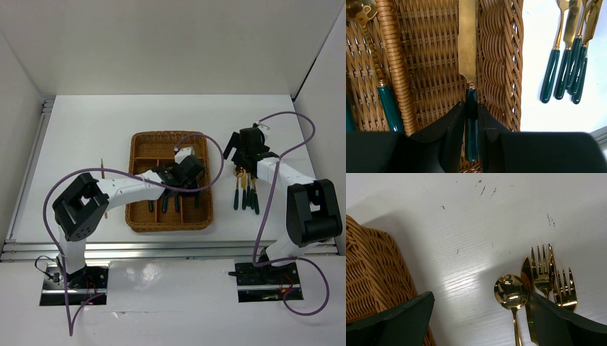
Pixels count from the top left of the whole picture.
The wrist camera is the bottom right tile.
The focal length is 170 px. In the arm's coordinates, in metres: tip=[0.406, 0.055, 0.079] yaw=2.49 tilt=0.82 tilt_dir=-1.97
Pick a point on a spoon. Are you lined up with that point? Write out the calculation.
Spoon: at (511, 294)
Spot straight below the gripper: (494, 287)
Offset right in the image ≈ 0.020 m
Offset up in the image ≈ -0.007 m
Image right, in the arm's axes = (cos(yaw), sin(yaw)) = (cos(2.49), sin(2.49)) = (-0.795, 0.606)
Image up, in the arm's axes = (-sin(yaw), cos(yaw)) = (-0.606, -0.795)
Move = offset right × image right + offset up × image up = 0.020 × (-0.795, 0.606) + (-0.007) × (-0.606, -0.795) = (-0.012, 0.018) m
Goal = tip + move = (0.406, 0.055) + (-0.012, 0.018) = (0.394, 0.073) m
Length of the move = √((-0.012)² + 0.018²) = 0.022 m
Lined up (within 0.02 m)? 0.022 ≥ 0.02, so no
